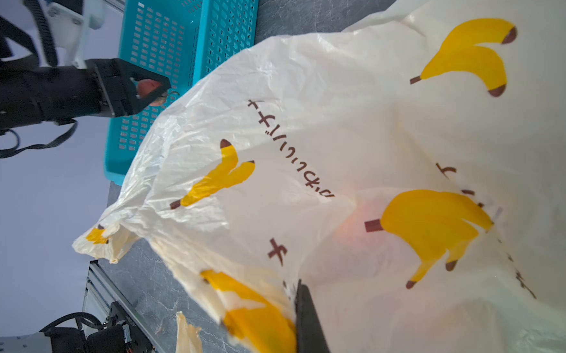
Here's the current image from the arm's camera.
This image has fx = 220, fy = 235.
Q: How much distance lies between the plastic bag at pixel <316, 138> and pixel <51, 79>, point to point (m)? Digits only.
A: 0.317
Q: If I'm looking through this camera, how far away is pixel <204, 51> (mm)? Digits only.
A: 240
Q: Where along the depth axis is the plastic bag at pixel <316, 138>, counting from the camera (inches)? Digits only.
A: 5.7
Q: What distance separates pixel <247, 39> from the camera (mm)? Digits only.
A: 324
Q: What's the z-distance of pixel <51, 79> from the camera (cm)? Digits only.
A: 26.0
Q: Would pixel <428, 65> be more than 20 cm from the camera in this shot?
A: No.
